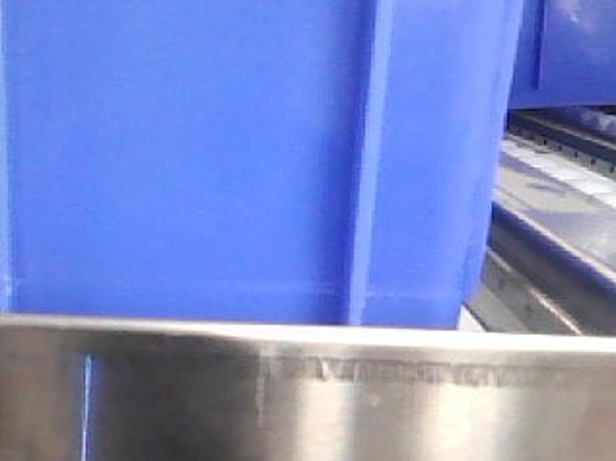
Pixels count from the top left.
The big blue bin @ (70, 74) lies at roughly 19.8 centimetres from the camera.
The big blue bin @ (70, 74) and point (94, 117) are 1.0 centimetres apart.
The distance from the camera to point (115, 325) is 19.9 centimetres.
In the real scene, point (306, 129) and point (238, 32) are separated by 2.5 centimetres, point to point.
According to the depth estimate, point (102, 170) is 20.4 centimetres from the camera.
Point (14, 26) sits 19.4 centimetres from the camera.
